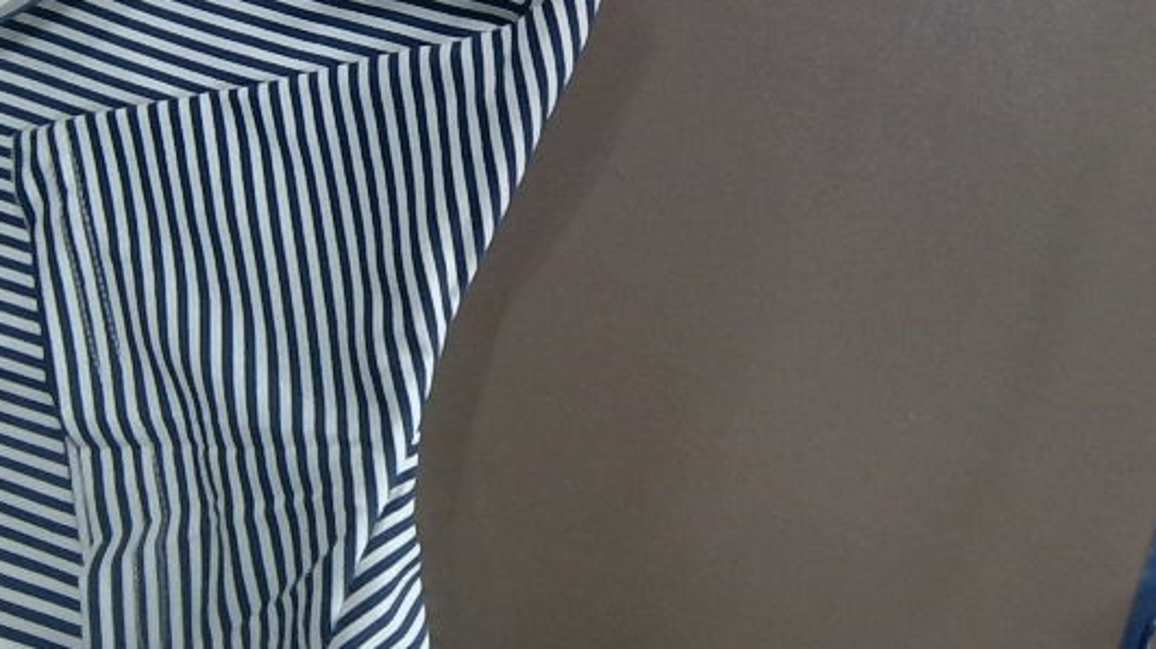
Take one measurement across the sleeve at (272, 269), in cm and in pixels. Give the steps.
Real size ~ 13.3 cm
Edges: (23, 208), (450, 313)
Size in the image = sqrt((450 - 23)**2 + (313 - 208)**2) = 440 px
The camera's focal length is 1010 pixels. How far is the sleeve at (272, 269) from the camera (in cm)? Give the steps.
Depth = focal length * real size / size in the image = 1010 * 13.3 / 440 = 30.5 cm
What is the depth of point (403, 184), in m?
0.289
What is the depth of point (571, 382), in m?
0.289
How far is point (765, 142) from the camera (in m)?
0.292
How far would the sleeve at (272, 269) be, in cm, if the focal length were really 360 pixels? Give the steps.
Depth = focal length * real size / size in the image = 360 * 13.3 / 440 = 10.9 cm
